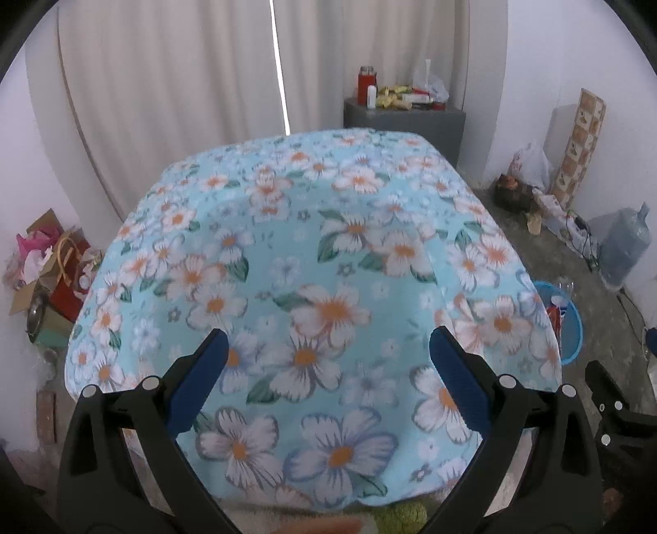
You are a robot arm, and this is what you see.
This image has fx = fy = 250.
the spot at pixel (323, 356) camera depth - 0.179 meters
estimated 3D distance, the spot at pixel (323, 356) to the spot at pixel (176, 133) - 1.179 meters
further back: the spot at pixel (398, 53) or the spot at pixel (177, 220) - the spot at pixel (398, 53)
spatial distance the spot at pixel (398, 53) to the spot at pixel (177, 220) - 1.329 meters
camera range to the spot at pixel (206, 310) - 0.207 meters
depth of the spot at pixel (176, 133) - 0.875 meters
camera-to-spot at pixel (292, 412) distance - 0.151 meters
